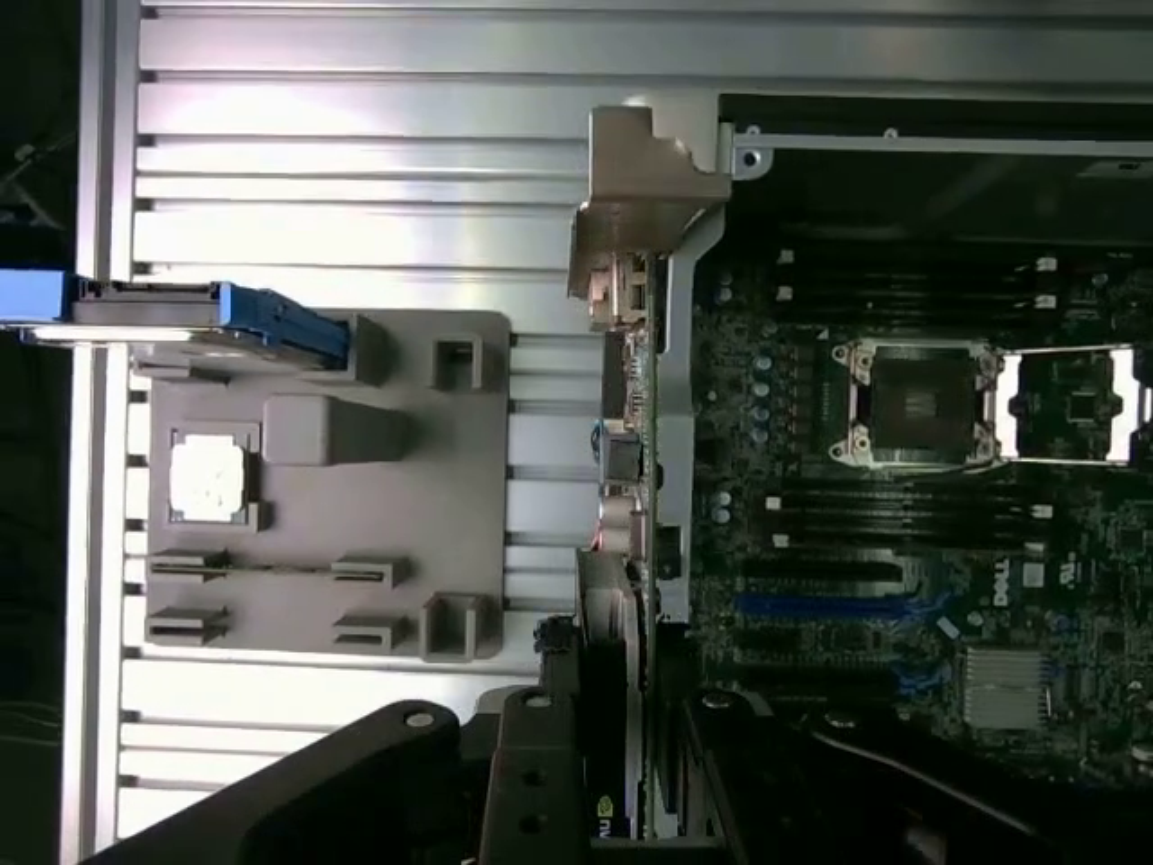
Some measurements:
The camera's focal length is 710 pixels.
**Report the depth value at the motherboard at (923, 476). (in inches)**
15.8 in

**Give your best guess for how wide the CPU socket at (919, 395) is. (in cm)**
8.1 cm

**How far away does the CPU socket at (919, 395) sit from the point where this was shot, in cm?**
40.0 cm

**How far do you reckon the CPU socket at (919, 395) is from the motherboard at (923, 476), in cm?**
4.6 cm

